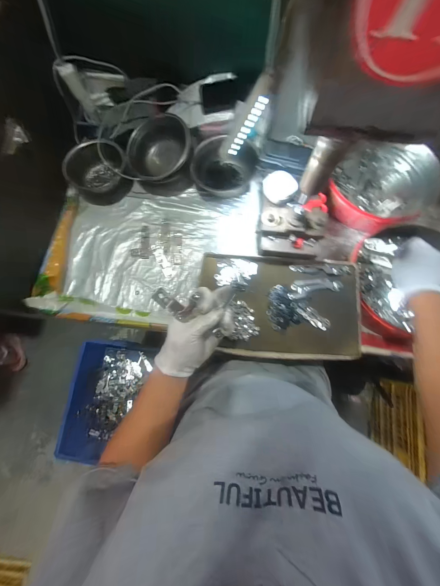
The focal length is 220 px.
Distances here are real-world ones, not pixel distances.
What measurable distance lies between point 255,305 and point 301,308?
8.7 centimetres

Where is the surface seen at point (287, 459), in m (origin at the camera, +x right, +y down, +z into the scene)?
(0.072, 0.175, 0.233)

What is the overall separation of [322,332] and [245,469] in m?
0.273

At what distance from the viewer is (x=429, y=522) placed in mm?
177

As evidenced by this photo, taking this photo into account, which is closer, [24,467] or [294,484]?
[294,484]

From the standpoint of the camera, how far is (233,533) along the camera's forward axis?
0.179 metres

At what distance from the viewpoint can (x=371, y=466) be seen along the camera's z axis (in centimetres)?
21.8

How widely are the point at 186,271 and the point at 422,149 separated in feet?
2.099

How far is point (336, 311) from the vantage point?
0.422 m

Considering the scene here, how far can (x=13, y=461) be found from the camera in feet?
3.491

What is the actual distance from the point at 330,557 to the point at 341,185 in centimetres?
64.6

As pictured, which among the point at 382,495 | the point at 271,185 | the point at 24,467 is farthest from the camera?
the point at 24,467

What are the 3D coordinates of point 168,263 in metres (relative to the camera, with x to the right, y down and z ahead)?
(-0.123, -0.070, 0.539)

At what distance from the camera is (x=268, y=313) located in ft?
1.416

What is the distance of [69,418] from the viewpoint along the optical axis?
93.3 cm

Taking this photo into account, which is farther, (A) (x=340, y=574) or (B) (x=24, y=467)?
(B) (x=24, y=467)

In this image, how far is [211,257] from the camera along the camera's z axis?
465mm

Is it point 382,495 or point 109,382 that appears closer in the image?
point 382,495

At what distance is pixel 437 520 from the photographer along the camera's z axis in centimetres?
18.0

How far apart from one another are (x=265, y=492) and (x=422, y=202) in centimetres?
69.3

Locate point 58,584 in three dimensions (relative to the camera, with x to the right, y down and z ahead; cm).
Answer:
(-13.0, 23.6, 18.2)

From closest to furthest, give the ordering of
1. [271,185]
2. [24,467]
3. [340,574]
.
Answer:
[340,574], [271,185], [24,467]

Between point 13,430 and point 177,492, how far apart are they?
137.6 centimetres
